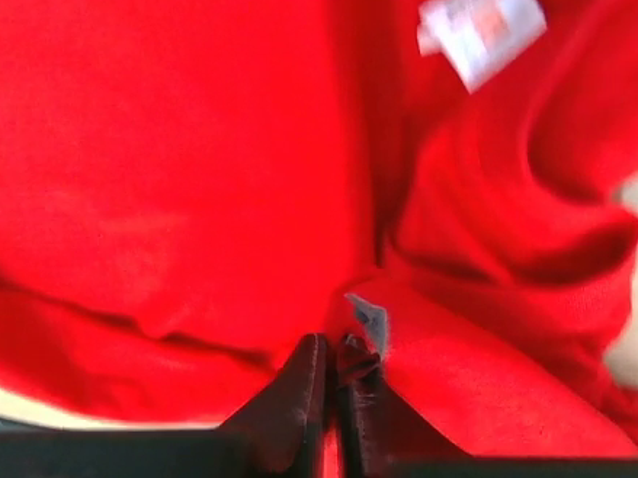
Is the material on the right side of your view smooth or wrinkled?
Wrinkled and bunched up
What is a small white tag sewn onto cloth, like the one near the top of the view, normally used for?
It normally gives information such as the brand, size or care instructions.
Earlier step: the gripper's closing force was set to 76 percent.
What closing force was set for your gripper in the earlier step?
The closing force was set to 76 percent.
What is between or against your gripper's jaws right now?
Red fabric
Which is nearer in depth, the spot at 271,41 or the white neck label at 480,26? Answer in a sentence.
Pretty sure it's the white neck label at 480,26.
